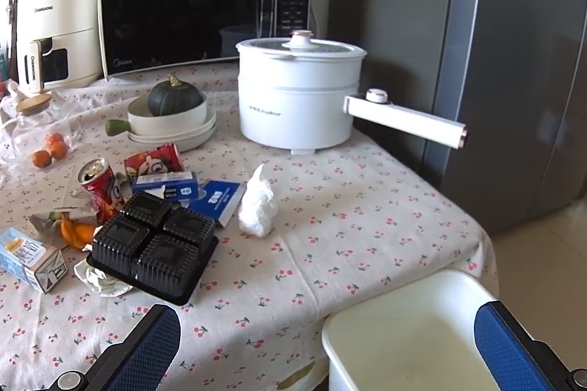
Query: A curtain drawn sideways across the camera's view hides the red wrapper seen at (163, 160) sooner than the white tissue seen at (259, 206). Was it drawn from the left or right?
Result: left
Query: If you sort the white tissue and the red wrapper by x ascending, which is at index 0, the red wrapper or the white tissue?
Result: the red wrapper
